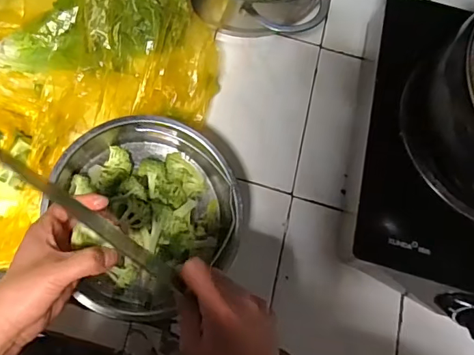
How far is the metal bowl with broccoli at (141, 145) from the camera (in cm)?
53.9
